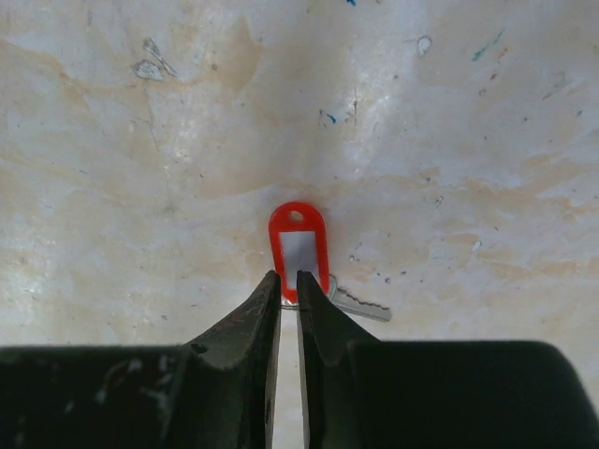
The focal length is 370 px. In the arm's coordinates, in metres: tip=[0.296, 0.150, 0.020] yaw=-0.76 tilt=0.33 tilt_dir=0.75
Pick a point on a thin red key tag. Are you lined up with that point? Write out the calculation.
Thin red key tag: pixel (296, 224)
Where the gripper would land: (290, 268)
Offset right in the picture ≈ 0.002 m
Offset up in the picture ≈ 0.021 m
Picture right, in the arm's axes = (cos(yaw), sin(yaw)) = (cos(-0.76), sin(-0.76)) = (0.725, -0.689)
Picture up, in the arm's axes = (-sin(yaw), cos(yaw)) = (0.689, 0.725)
Move = offset right × picture right + offset up × picture up = 0.002 × (0.725, -0.689) + 0.021 × (0.689, 0.725) = (0.016, 0.014) m
New position = tip + move = (0.296, 0.150) + (0.016, 0.014) = (0.312, 0.164) m
Distance to move = √(0.016² + 0.014²) = 0.021 m
Lined up (within 0.02 m)? 0.021 ≥ 0.02, so no
